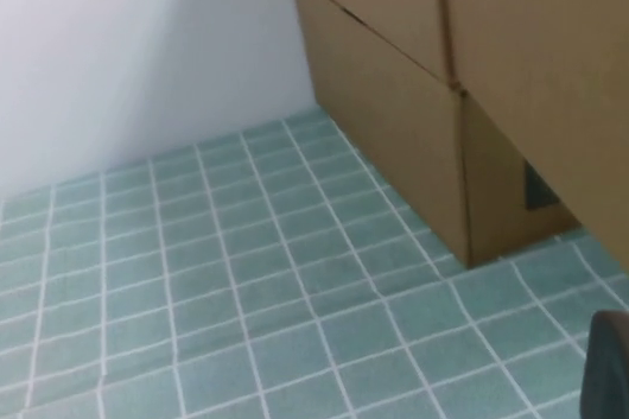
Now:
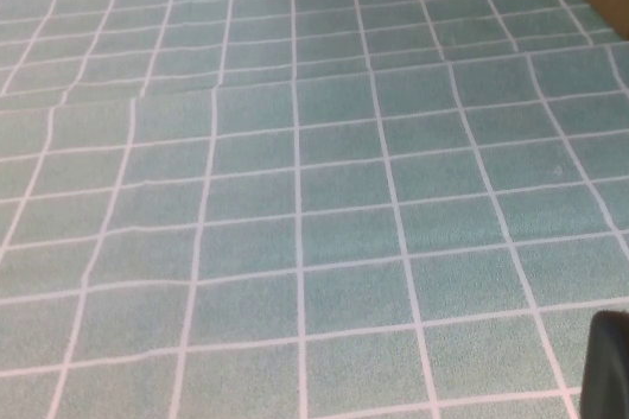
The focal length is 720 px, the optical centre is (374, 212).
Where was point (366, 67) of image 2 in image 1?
[242, 332]
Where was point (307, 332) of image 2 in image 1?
out of view
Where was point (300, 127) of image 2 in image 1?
[188, 416]
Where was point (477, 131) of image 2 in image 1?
[352, 390]
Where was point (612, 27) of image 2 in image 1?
[453, 253]
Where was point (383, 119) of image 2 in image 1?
[266, 392]
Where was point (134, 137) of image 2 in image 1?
out of view
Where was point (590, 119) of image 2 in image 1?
[447, 362]
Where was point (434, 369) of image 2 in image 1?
out of view
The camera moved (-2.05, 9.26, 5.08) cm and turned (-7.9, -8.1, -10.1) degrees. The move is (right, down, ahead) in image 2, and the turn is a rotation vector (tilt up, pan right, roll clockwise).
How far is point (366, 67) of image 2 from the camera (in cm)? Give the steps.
Match in image 1: (242, 332)
Lens distortion: small
Without the rotation = (242, 332) rotated by (7.9, 8.1, 10.1) degrees = (336, 215)
Parallax in y = 215 - 67 = 148 px
Pixels from centre = 215 - 212 = 3 px
Depth = (focal length × move down - pixels from centre × move ahead) / parallax = (720 × 9.26 - 3 × 5.08) / 148 = (6667.2 - 15.24) / 148 = 6651.96 / 148 = 44.9 cm
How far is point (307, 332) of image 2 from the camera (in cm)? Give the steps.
Match in image 1: out of view, so can't triangulate
Estimated depth ≈ 29.0 cm
